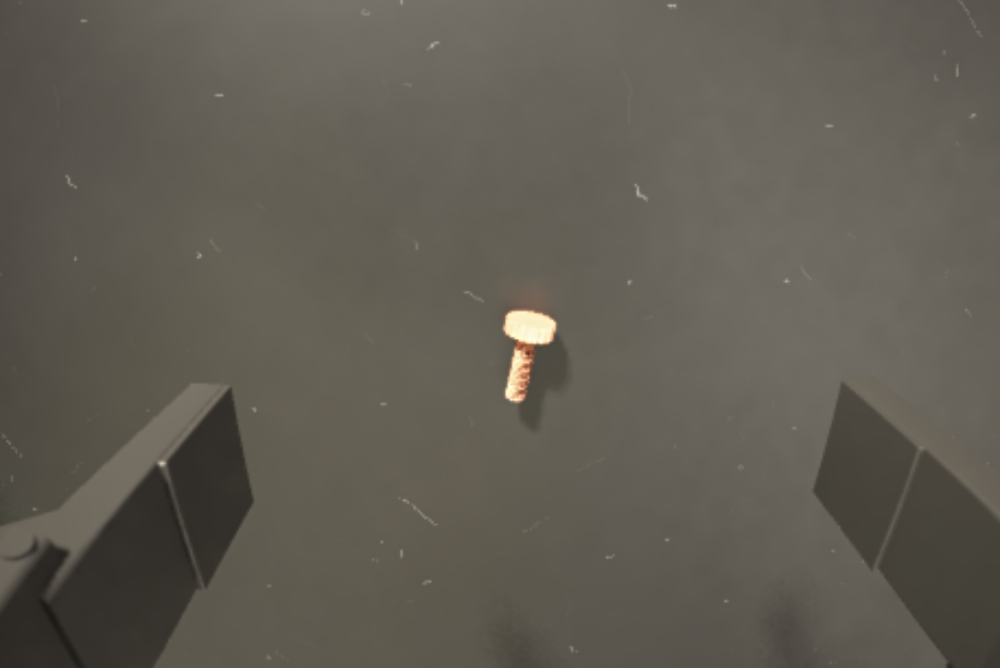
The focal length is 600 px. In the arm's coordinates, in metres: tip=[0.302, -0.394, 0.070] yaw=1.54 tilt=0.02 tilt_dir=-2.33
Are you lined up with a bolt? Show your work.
Bolt: at (528, 336)
Going straight down, the gripper lands at: (525, 301)
Error right in the image ≈ 0.000 m
Error up in the image ≈ -0.005 m
Image right, in the arm's axes = (cos(yaw), sin(yaw)) = (cos(1.54), sin(1.54)) = (0.031, 1.000)
Image up, in the arm's axes = (-sin(yaw), cos(yaw)) = (-1.000, 0.031)
Move = error right × image right + error up × image up = 0.000 × (0.031, 1.000) + (-0.005) × (-1.000, 0.031) = (0.005, 0.000) m
Target = tip + move = (0.302, -0.394) + (0.005, 0.000) = (0.307, -0.394) m
Distance to move = √(0.005² + 0.000²) = 0.005 m
Lined up (within 0.02 m)? 0.005 < 0.02, so yes
